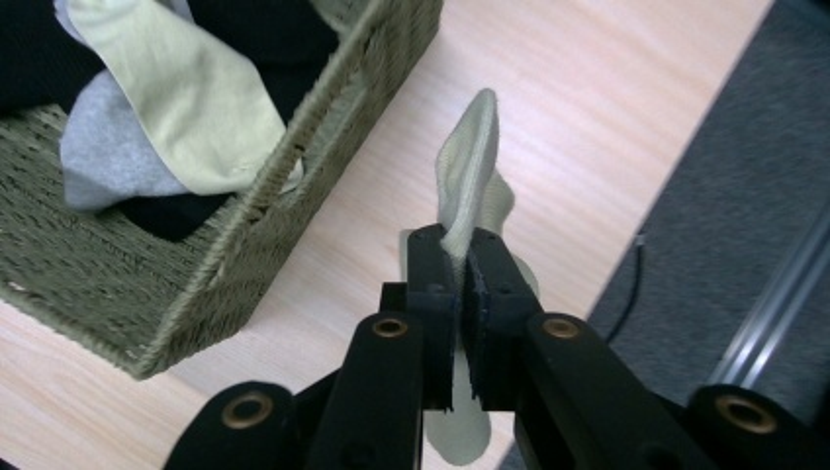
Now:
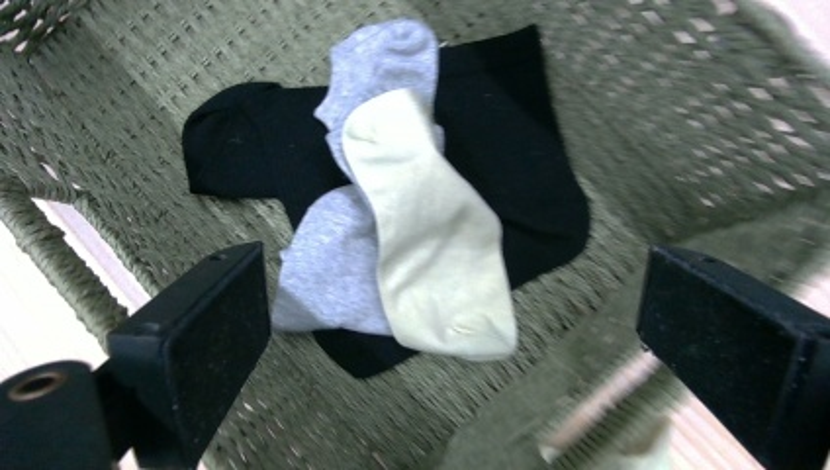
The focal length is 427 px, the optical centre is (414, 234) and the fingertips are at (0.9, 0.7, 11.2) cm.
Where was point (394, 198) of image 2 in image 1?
[120, 46]
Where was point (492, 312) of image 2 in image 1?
[272, 148]
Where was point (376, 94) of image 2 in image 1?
out of view
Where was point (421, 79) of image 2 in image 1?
out of view
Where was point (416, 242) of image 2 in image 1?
[170, 92]
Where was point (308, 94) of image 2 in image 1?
out of view
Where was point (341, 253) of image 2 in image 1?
[110, 122]
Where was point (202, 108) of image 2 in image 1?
out of view
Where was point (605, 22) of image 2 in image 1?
out of view
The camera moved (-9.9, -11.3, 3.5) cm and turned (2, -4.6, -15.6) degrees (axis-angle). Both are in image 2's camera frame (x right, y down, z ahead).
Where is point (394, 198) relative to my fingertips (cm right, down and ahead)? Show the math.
Match in image 1: (120, 46)
Lens distortion: small
Corrected for the turn = (120, 46) rotated by (-2, 4.6, 15.6) degrees = (226, 8)
Parallax in y = 8 - 198 = -190 px
Pixels from centre = 8 - 234 = -226 px
Depth = (focal length * move down - pixels from centre * move ahead) / parallax = (427 * (-11.3) - (-226) * 3.5) / (-190) = (-4825.1 - (-791)) / (-190) = -4034.1 / (-190) = 21.2 cm
Right of the camera = (x - centre x) * depth / focal length = (394 - 414) * 21.2 / 427 = -1.0 cm
Down from the camera = (y - centre y) * depth / focal length = (198 - 234) * 21.2 / 427 = -1.8 cm
Offset = (right, down, depth) - fingertips = (-1.0, -1.8, 21.2) - (0.9, 0.7, 11.2) = (-1.9, -2.5, 10.0) cm
Is that point where the fingertips would close? no
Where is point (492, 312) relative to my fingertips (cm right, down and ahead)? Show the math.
Match in image 1: (272, 148)
Lens distortion: small
Corrected for the turn = (272, 148) rotated by (-2, 4.6, 15.6) degrees = (335, 135)
Parallax in y = 135 - 312 = -177 px
Pixels from centre = 135 - 234 = -99 px
Depth = (focal length * move down - pixels from centre * move ahead) / parallax = (427 * (-11.3) - (-99) * 3.5) / (-177) = (-4825.1 - (-346.5)) / (-177) = -4478.6 / (-177) = 25.3 cm
Right of the camera = (x - centre x) * depth / focal length = (492 - 414) * 25.3 / 427 = 4.6 cm
Down from the camera = (y - centre y) * depth / focal length = (312 - 234) * 25.3 / 427 = 4.6 cm
Offset = (right, down, depth) - fingertips = (4.6, 4.6, 25.3) - (0.9, 0.7, 11.2) = (3.7, 3.9, 14.1) cm
Is that point where the fingertips would close? no
